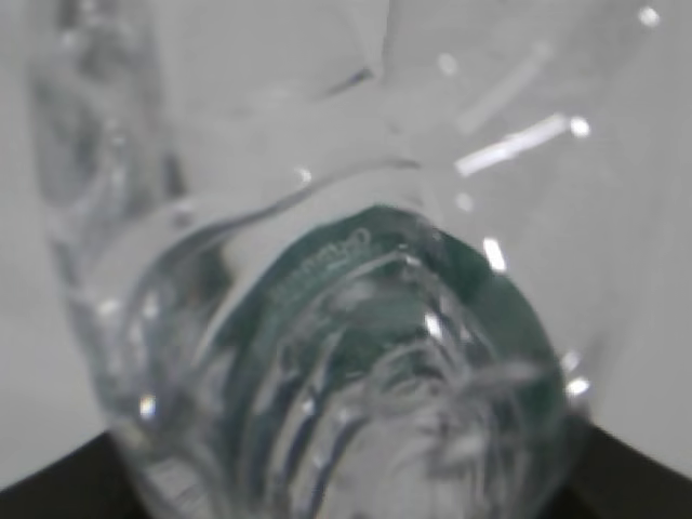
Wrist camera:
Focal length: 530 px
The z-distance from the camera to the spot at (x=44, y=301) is 0.288 m.
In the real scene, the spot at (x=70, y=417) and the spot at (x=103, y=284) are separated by 0.074 m, point to point.
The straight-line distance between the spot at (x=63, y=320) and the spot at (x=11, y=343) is 0.030 m.
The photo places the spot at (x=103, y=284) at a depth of 0.299 m.
